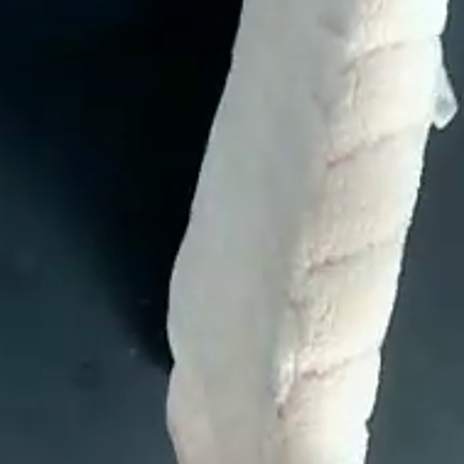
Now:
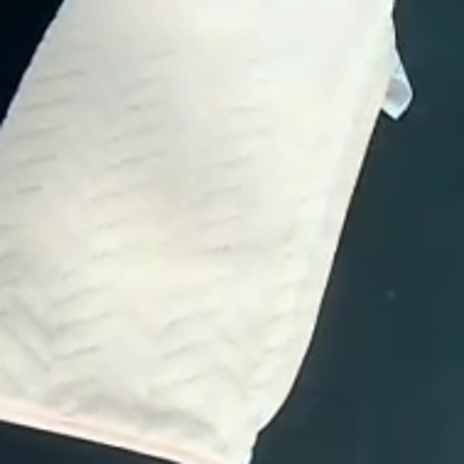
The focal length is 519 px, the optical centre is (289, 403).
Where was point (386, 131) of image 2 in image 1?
[434, 140]
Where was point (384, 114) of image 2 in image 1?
[433, 127]
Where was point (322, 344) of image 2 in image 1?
[395, 322]
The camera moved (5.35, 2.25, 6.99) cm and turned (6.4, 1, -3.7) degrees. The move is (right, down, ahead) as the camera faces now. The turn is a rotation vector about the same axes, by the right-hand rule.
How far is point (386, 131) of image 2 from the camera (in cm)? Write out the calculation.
Same point in image 1: (434, 140)
Lens distortion: too large to triangulate
Depth ≈ 29.8 cm
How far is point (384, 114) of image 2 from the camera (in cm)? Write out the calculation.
Same point in image 1: (433, 127)
Lens distortion: too large to triangulate
Depth ≈ 29.5 cm
